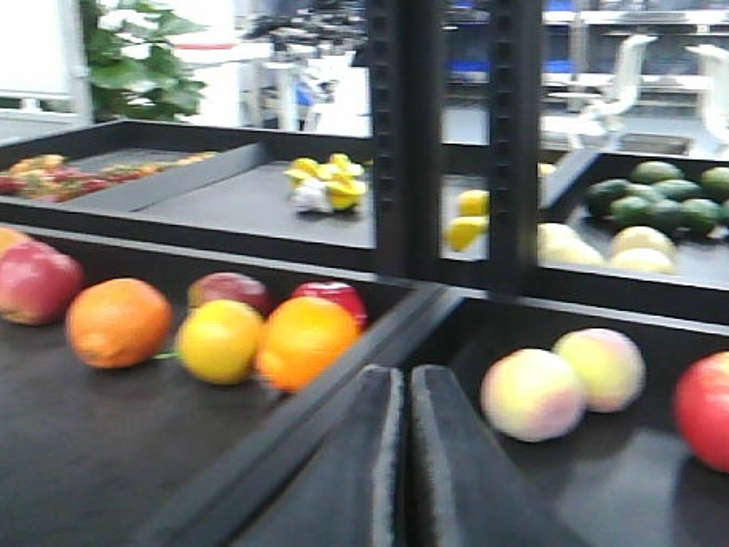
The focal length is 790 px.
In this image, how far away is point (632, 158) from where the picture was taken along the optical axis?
1.47 m

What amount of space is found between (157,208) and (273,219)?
24.6cm

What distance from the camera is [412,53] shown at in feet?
2.69

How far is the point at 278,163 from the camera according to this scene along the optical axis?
1800mm

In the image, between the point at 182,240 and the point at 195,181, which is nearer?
the point at 182,240

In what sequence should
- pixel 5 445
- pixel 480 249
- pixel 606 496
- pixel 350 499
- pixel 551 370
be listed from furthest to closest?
pixel 480 249 → pixel 5 445 → pixel 551 370 → pixel 606 496 → pixel 350 499

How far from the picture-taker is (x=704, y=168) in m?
1.41

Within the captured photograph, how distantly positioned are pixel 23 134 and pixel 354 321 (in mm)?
1596

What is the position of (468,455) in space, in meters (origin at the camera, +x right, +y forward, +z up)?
(0.012, 0.091, -0.021)

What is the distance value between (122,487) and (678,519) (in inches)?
16.56

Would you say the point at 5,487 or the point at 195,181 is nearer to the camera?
the point at 5,487

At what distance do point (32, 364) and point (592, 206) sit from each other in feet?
2.83

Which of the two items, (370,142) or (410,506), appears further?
(370,142)

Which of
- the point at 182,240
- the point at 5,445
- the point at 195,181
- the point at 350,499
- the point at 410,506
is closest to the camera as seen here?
the point at 350,499

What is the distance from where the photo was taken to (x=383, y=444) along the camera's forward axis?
9.3cm

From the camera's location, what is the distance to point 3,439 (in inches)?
28.02

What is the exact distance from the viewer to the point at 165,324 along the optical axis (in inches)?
33.16

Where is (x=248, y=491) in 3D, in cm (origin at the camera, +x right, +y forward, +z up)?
(-7.3, 51.3, -13.7)

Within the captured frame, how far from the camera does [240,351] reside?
0.76m

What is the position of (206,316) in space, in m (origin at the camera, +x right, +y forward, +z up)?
(-0.151, 0.770, -0.041)

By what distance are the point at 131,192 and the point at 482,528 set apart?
1.44m

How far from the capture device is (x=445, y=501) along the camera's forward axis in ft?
0.27

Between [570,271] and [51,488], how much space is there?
54.6cm
